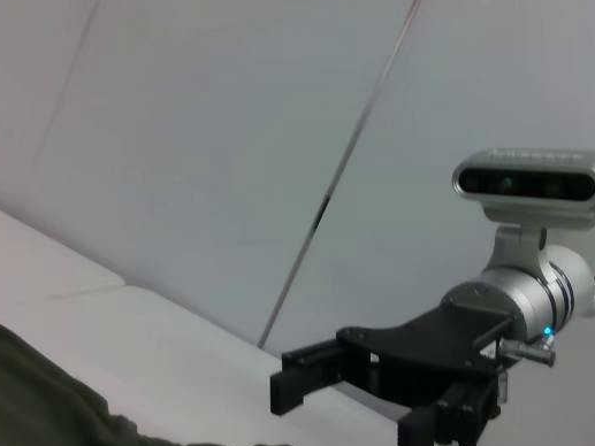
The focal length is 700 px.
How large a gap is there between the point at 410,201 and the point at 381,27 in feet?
0.67

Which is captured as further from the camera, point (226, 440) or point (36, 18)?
point (36, 18)

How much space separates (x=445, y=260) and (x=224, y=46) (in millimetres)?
373

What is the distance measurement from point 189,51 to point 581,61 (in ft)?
1.49

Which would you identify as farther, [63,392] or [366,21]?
[366,21]

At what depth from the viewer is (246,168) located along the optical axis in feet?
2.84

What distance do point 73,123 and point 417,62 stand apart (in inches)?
17.77

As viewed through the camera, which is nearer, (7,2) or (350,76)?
(350,76)

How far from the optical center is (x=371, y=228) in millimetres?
829

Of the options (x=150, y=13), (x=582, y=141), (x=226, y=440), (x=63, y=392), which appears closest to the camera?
(x=63, y=392)

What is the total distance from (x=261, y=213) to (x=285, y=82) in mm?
162

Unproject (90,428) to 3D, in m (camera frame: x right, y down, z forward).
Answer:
(-0.140, 0.139, 0.474)

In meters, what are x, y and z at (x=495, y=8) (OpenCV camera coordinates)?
(0.217, -0.236, 0.783)

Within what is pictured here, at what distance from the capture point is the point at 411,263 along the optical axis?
0.82 meters

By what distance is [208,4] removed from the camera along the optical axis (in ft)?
2.86

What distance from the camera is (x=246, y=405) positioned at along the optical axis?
67.2 cm

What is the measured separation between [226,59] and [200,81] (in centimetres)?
4.2

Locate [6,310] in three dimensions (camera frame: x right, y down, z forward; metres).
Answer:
(-0.265, 0.080, 0.635)

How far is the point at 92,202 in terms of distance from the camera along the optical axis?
3.016 feet

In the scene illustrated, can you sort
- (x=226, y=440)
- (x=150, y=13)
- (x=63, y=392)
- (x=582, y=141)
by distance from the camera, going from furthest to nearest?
1. (x=150, y=13)
2. (x=582, y=141)
3. (x=226, y=440)
4. (x=63, y=392)

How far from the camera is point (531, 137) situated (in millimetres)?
780

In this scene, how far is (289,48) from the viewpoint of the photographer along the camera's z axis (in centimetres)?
84.6

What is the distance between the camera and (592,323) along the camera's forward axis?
2.551 feet
